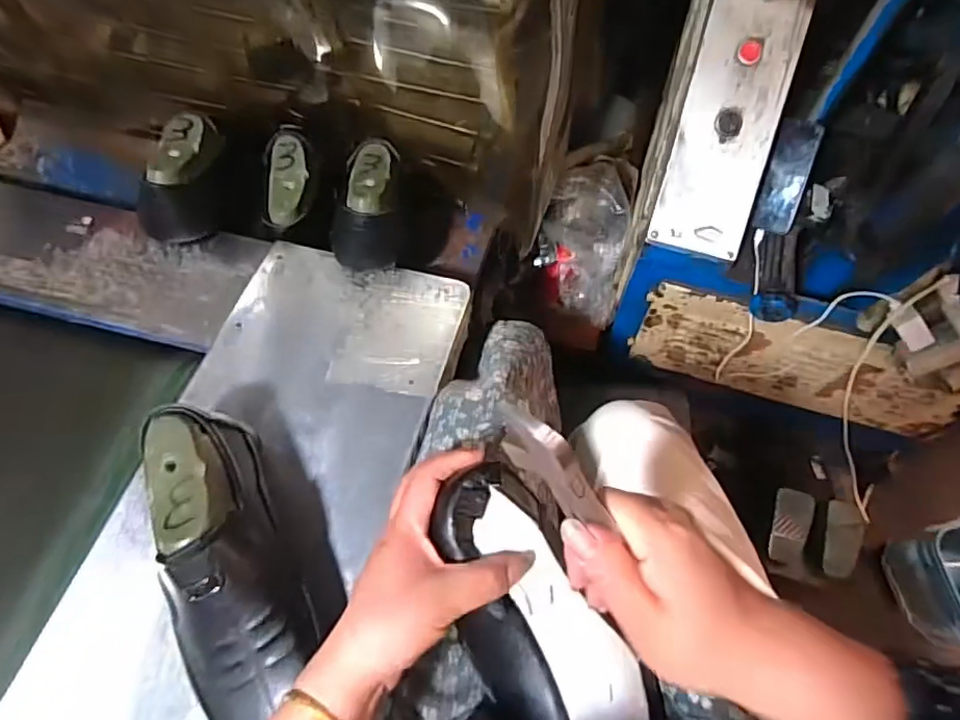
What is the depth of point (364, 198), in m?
0.583
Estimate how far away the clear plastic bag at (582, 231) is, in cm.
104.8
